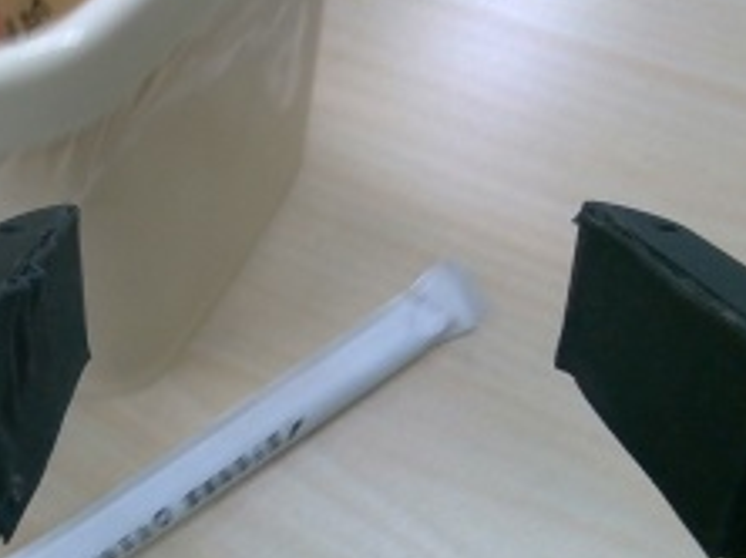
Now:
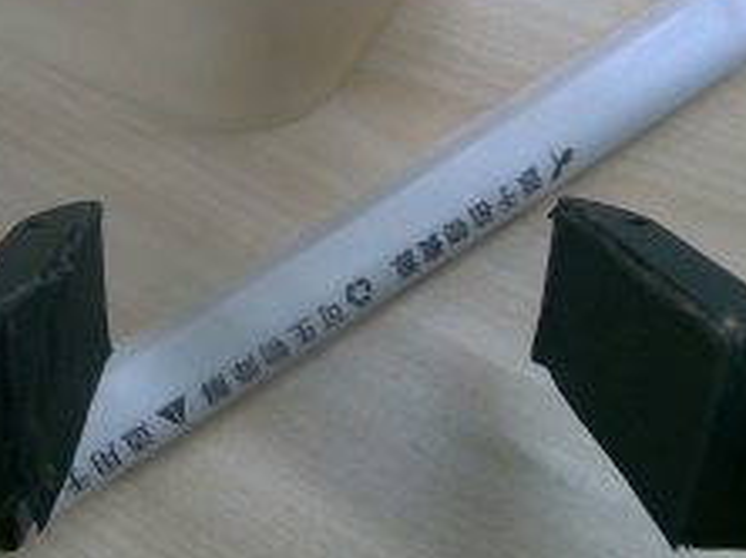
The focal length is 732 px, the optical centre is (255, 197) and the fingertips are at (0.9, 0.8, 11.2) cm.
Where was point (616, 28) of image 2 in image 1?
[349, 327]
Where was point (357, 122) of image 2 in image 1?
[181, 392]
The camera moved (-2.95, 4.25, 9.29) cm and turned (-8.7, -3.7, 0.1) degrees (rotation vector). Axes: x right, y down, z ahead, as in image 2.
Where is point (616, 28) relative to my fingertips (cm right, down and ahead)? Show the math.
Match in image 1: (349, 327)
Lens distortion: small
With the camera's turn undone = (349, 327) rotated by (8.7, 3.7, -0.1) degrees = (396, 215)
Disparity in x = 396 - 616 = -220 px
Pixels from centre = 396 - 255 = 141 px
Depth = (focal length * move right - pixels from centre * move ahead) / disparity = (732 * (-2.95) - 141 * 9.29) / (-220) = (-2159.4 - 1309.89) / (-220) = -3469.29 / (-220) = 15.8 cm
Right of the camera = (x - centre x) * depth / focal length = (616 - 255) * 15.8 / 732 = 7.8 cm
Down from the camera = (y - centre y) * depth / focal length = (28 - 197) * 15.8 / 732 = -3.6 cm
From the fingertips = (right, down, depth) - fingertips = (7.8, -3.6, 15.8) - (0.9, 0.8, 11.2) = (6.9, -4.4, 4.6) cm
Would closing now pinch that exact spot? no
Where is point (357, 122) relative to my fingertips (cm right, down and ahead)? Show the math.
Match in image 1: (181, 392)
Lens distortion: small
With the camera's turn undone = (181, 392) rotated by (8.7, 3.7, -0.1) degrees = (230, 276)
Disparity in y = 276 - 122 = 154 px
Pixels from centre = 276 - 197 = 79 px
Depth = (focal length * move down - pixels from centre * move ahead) / disparity = (732 * 4.25 - 79 * 9.29) / 154 = (3111 - 733.91) / 154 = 2377.09 / 154 = 15.4 cm
Right of the camera = (x - centre x) * depth / focal length = (357 - 255) * 15.4 / 732 = 2.1 cm
Down from the camera = (y - centre y) * depth / focal length = (122 - 197) * 15.4 / 732 = -1.6 cm
From the fingertips = (right, down, depth) - fingertips = (2.1, -1.6, 15.4) - (0.9, 0.8, 11.2) = (1.2, -2.4, 4.2) cm
Would closing now pinch that exact spot? no
